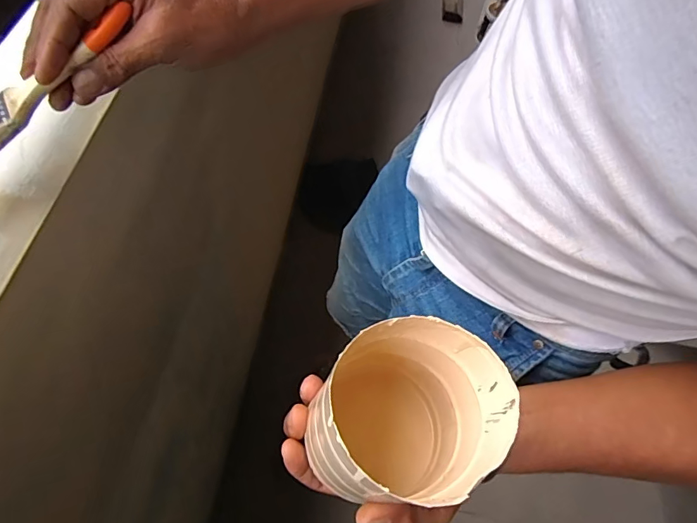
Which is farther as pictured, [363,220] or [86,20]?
[363,220]

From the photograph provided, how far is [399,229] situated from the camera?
479 mm

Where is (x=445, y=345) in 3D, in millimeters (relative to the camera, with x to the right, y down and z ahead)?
(52, 46, 238)

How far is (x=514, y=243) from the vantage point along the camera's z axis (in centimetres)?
30.8

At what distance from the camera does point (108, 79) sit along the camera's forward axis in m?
0.293

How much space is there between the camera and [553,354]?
1.231 ft

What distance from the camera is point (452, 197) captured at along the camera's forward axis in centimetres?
33.3

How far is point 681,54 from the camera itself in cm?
19.5

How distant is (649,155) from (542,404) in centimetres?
19.2

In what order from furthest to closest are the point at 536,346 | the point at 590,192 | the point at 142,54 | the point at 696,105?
the point at 536,346 > the point at 142,54 > the point at 590,192 > the point at 696,105

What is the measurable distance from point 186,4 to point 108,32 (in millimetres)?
53

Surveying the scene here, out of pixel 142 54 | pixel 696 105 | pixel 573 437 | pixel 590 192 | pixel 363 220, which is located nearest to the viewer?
pixel 696 105

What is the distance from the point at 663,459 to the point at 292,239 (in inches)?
59.87

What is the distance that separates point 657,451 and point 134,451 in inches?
29.17

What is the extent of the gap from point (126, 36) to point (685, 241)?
0.353 meters

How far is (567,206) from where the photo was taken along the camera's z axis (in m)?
0.280

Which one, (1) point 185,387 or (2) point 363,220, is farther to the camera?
(1) point 185,387

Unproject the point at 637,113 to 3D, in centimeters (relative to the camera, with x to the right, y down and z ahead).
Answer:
(13.8, -7.0, 21.8)

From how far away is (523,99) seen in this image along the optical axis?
0.936 ft

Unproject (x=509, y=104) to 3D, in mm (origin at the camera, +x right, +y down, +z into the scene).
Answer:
(105, -102, 296)

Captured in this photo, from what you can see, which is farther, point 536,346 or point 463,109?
point 536,346

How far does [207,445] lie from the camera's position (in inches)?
43.86

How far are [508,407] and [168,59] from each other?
29.9cm
